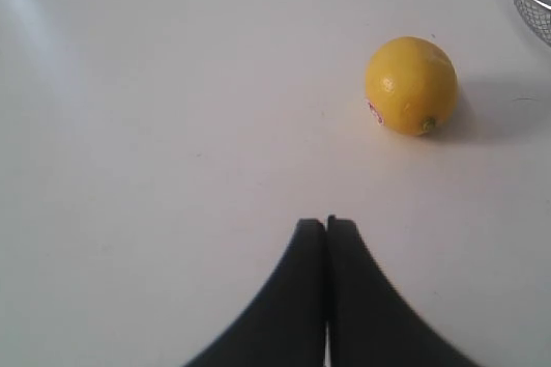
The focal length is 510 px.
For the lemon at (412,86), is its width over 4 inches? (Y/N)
N
